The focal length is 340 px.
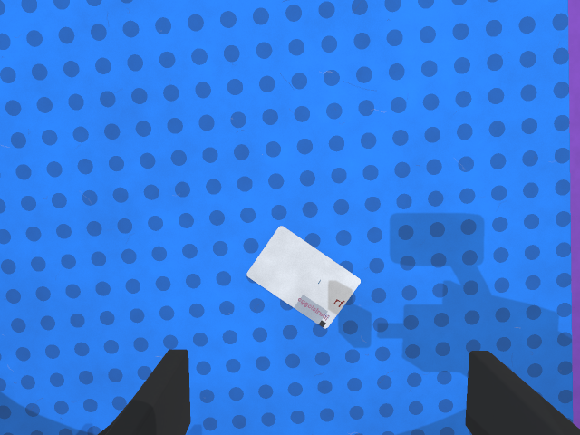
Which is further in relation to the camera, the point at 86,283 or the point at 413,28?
the point at 86,283

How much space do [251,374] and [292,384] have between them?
0.04 meters

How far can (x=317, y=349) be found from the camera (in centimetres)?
30.1

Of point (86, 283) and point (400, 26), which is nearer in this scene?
point (400, 26)

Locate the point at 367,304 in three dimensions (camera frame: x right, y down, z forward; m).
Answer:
(0.068, 0.077, 0.297)

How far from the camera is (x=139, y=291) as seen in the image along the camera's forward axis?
298 millimetres

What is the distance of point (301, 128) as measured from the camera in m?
0.28

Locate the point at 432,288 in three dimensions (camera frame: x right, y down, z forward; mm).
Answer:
(124, 62, 295)

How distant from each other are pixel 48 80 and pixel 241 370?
0.973ft

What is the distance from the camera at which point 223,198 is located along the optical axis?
0.29 metres

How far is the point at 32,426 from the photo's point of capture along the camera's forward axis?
0.31 metres

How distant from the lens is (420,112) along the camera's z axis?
0.28 meters

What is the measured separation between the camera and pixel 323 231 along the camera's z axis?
0.955ft

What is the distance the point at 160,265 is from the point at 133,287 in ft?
0.10

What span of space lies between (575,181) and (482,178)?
3.592 ft

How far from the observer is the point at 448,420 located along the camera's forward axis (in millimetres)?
306
